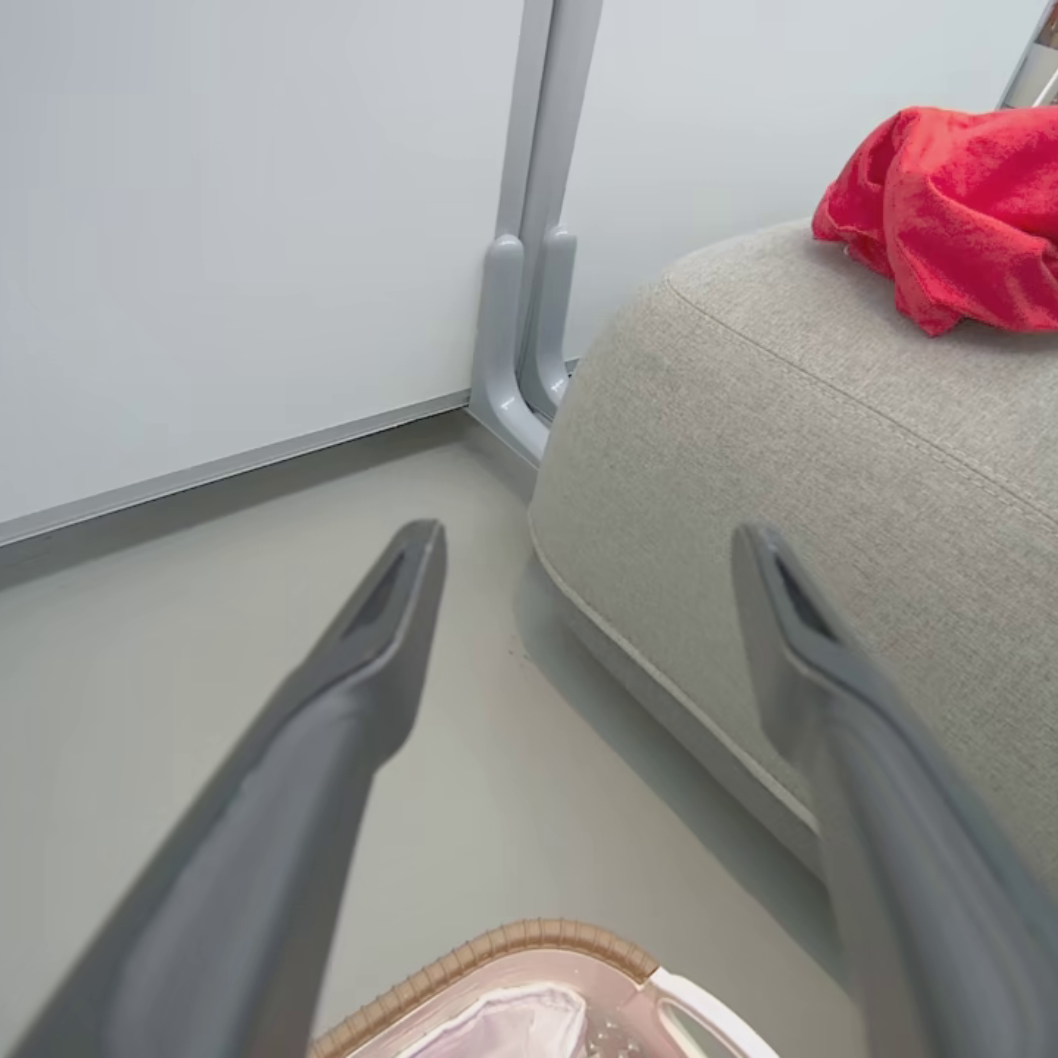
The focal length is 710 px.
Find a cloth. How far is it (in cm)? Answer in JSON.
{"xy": [1008, 207], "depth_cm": 34.0}
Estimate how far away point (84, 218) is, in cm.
43.6
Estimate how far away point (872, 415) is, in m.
0.353
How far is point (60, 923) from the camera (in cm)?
40.7
